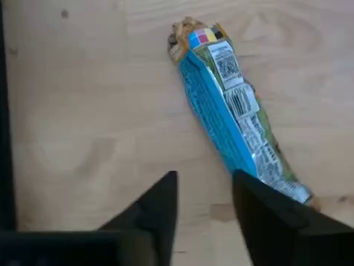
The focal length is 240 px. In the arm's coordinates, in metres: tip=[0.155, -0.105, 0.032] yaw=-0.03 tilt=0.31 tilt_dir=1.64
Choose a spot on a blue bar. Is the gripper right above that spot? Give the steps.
Blue bar: at (233, 126)
Spot straight below the gripper: (199, 161)
Offset right in the image: about 0.018 m
Offset up in the image: about 0.024 m
Image right, in the arm's axes = (cos(yaw), sin(yaw)) = (cos(-0.03), sin(-0.03)) = (1.000, -0.030)
Image up, in the arm's axes = (-sin(yaw), cos(yaw)) = (0.030, 1.000)
Move = offset right * image right + offset up * image up = 0.018 * (1.000, -0.030) + 0.024 * (0.030, 1.000) = (0.019, 0.023) m
New position = tip + move = (0.155, -0.105) + (0.019, 0.023) = (0.174, -0.082) m
Length of the move = sqrt(0.019^2 + 0.023^2) = 0.030 m
Lined up (within 0.02 m)? 0.030 >= 0.02, so no
